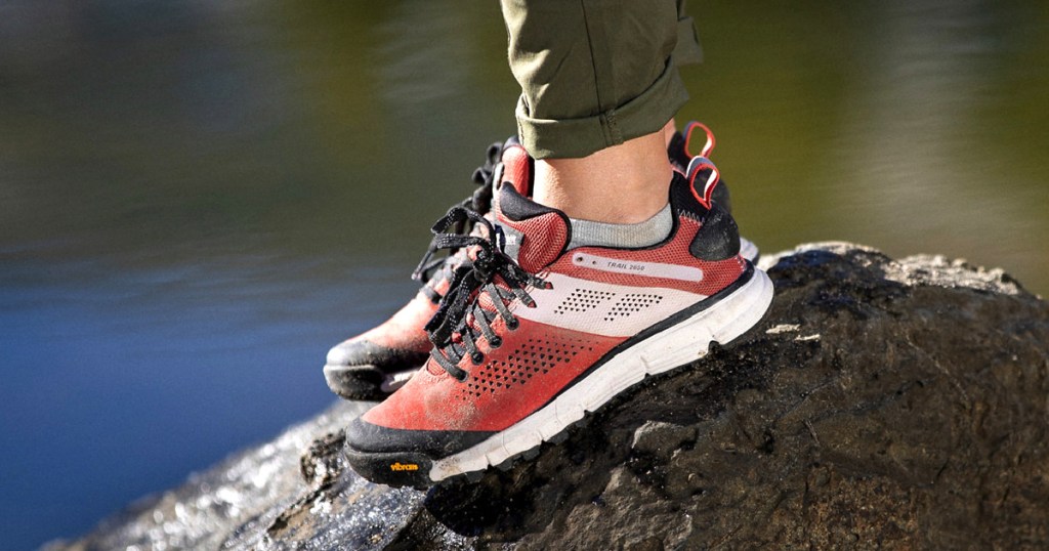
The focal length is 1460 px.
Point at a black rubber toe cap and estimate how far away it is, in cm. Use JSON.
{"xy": [409, 439], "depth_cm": 88.4}
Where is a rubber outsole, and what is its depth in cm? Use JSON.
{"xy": [581, 391], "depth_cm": 90.5}
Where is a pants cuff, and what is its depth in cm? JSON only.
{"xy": [604, 123], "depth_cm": 87.9}
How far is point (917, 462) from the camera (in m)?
0.934
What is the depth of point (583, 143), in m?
0.881
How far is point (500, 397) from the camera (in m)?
0.891
